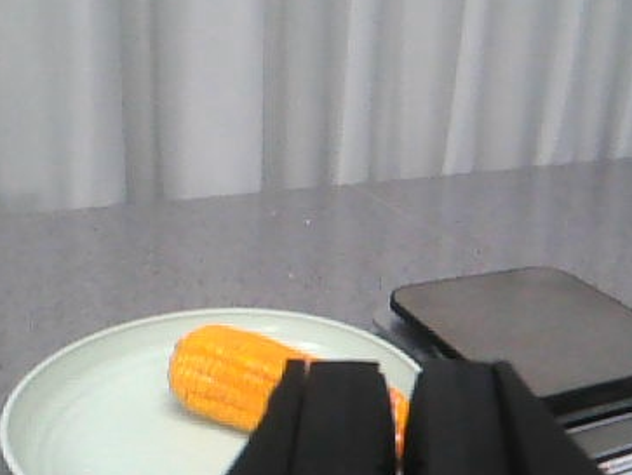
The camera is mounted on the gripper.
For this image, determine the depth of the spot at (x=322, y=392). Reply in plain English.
Its depth is about 0.107 m.
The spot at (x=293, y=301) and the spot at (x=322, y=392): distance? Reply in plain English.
0.482 m or so.
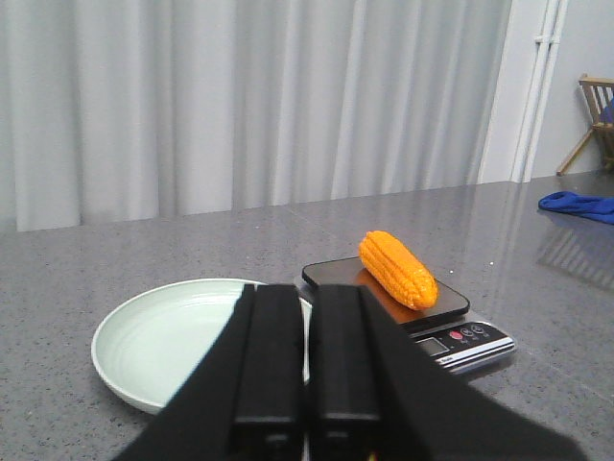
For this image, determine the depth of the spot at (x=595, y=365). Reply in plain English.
Its depth is about 0.441 m.
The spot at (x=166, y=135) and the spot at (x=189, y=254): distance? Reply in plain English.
0.218 m or so.
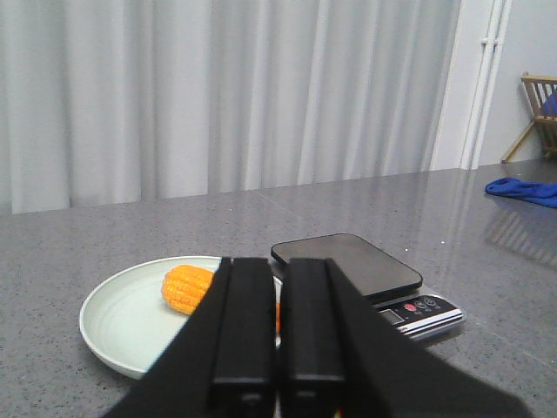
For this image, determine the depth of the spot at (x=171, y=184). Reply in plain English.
Its depth is about 0.785 m.
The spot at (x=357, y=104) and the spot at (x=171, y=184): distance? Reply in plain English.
0.453 m or so.
